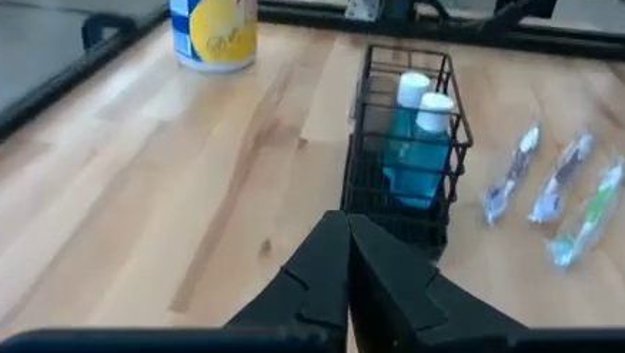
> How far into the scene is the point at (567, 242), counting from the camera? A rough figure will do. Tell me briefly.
43cm.
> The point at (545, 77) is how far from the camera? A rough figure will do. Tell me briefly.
Depth: 73cm.
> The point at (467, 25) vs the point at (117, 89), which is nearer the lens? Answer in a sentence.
The point at (117, 89) is nearer.
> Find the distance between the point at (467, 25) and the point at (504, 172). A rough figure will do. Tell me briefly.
Around 42cm.
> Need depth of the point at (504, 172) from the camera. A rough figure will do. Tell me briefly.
51cm or so.
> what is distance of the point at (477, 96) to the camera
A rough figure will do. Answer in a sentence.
I'd say 66cm.
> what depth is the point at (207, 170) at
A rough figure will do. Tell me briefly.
Maybe 49cm.
